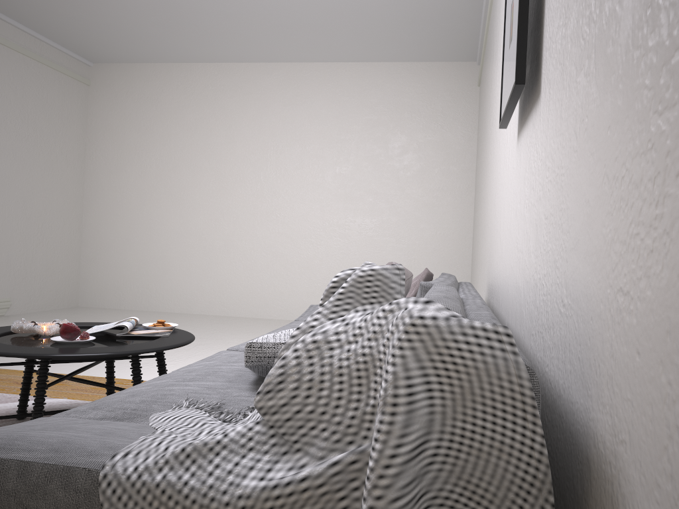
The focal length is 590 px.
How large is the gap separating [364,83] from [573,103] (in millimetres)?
6325

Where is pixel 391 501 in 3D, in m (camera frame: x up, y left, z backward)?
(-0.32, -0.04, -0.77)

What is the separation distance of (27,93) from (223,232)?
8.79 ft

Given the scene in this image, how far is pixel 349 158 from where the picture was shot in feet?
23.7

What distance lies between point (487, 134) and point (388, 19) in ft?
6.61

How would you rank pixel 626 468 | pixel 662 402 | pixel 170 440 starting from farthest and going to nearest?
pixel 170 440
pixel 626 468
pixel 662 402

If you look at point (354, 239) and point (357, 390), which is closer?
point (357, 390)

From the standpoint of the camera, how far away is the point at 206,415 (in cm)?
134

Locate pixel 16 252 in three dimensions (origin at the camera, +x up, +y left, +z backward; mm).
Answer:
(26, 3898, -6603)

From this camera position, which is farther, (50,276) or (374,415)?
(50,276)

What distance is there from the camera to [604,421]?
2.66ft

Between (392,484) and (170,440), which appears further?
(170,440)

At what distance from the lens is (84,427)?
1159mm

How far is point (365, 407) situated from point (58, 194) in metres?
7.45

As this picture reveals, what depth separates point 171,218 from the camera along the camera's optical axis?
756 cm

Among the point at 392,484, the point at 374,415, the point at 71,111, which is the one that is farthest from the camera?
the point at 71,111

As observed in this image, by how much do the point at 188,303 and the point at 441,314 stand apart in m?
7.05

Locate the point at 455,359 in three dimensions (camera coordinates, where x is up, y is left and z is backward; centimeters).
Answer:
(-15, -13, -85)

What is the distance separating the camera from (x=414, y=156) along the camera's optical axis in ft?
23.3

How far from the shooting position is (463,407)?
2.78 feet

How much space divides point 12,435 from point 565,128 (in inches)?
47.0

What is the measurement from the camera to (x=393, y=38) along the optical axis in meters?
6.37

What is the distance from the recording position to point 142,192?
7627 millimetres
